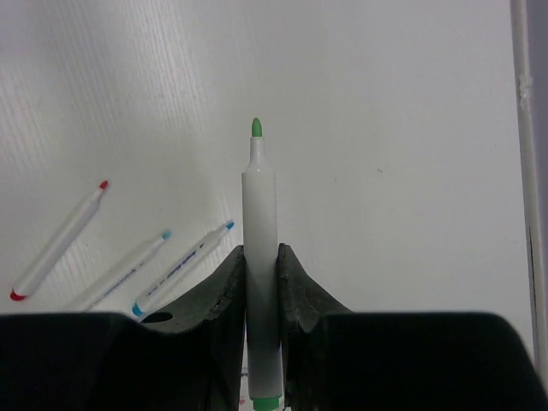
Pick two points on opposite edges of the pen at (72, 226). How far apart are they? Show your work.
Real span ~ 11.6 cm
Opposite edges: (15, 300), (108, 181)
Apparent span = sqrt((108 - 15)**2 + (300 - 181)**2) = 151 px
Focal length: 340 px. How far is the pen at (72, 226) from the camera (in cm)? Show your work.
Depth = focal length * real span / apparent span = 340 * 11.6 / 151 = 26.1 cm
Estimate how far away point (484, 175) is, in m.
0.386
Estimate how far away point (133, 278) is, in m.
0.285
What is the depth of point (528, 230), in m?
0.419
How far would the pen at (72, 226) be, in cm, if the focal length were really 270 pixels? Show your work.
Depth = focal length * real span / apparent span = 270 * 11.6 / 151 = 20.7 cm
